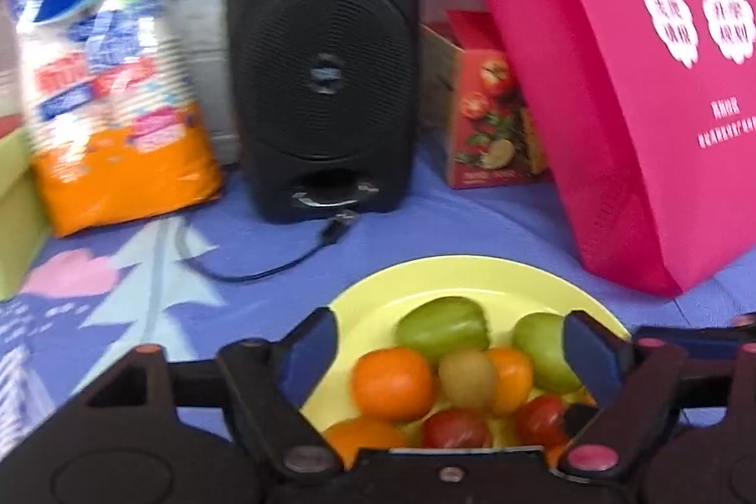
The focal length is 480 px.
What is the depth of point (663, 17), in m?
0.305
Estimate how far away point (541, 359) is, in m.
0.226
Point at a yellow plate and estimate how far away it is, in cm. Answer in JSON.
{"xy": [496, 276], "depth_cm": 29.1}
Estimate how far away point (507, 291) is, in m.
0.290
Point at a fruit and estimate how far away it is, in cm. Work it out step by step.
Pixel: (464, 376)
Edge pixels: (439, 384), (495, 378)
Size in the image = √((495 - 439)² + (384 - 378)²) = 56 px
True size ≈ 2.5 cm
Distance = focal length · true size / size in the image = 480 · 2.5 / 56 = 21.4 cm
